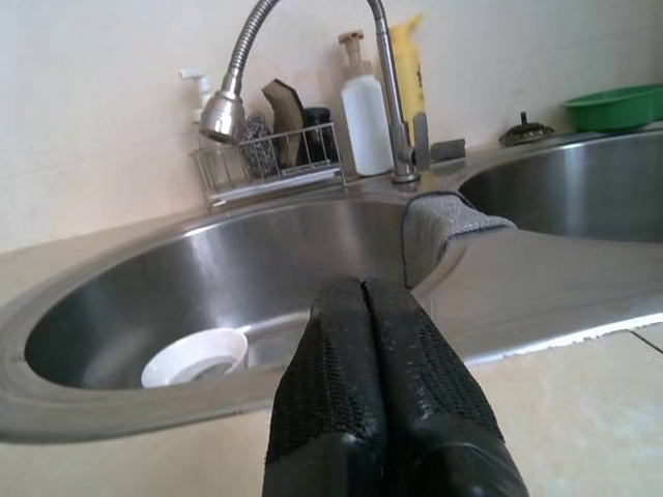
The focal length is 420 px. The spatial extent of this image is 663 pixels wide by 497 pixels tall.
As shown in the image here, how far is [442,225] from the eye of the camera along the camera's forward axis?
357 mm

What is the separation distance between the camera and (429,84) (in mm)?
618

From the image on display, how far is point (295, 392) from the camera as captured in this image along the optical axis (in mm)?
63

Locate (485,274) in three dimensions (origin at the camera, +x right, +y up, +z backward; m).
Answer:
(0.093, -0.016, -0.260)

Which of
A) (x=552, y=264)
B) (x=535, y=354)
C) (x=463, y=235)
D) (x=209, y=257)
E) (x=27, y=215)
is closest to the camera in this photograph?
(x=535, y=354)

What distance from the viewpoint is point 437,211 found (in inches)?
15.19

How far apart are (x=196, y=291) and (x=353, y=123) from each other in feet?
0.994

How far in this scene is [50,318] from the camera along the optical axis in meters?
0.373

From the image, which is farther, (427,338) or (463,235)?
(463,235)

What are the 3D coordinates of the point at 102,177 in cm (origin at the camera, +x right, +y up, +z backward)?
(-34.5, 10.6, -62.6)

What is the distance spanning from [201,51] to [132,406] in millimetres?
524

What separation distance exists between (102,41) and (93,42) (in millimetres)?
11

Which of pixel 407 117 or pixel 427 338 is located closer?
pixel 427 338

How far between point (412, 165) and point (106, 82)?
0.440 metres

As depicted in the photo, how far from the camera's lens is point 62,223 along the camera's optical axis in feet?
2.104

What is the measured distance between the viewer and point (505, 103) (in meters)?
0.640

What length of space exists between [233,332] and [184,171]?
0.892ft

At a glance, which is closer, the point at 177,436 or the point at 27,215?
the point at 177,436

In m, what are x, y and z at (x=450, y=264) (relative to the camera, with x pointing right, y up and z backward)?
(0.079, -0.011, -0.286)

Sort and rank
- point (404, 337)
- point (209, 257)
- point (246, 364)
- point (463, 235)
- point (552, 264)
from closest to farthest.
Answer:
point (404, 337) → point (552, 264) → point (463, 235) → point (246, 364) → point (209, 257)

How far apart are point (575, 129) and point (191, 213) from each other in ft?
1.882

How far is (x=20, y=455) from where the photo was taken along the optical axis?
185mm

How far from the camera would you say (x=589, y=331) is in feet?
0.587
